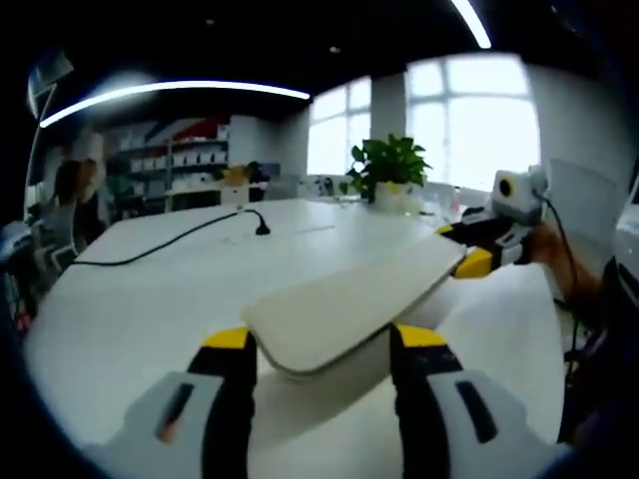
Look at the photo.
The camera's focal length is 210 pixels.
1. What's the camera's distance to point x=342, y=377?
Roughly 5.2 inches.
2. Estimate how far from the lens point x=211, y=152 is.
Roughly 153.0 inches.
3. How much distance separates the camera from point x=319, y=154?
Roughly 150.1 inches.
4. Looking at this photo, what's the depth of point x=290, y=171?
Roughly 182.8 inches.
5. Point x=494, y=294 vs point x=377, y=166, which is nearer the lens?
Point x=494, y=294.
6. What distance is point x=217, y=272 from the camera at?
Roughly 11.1 inches.
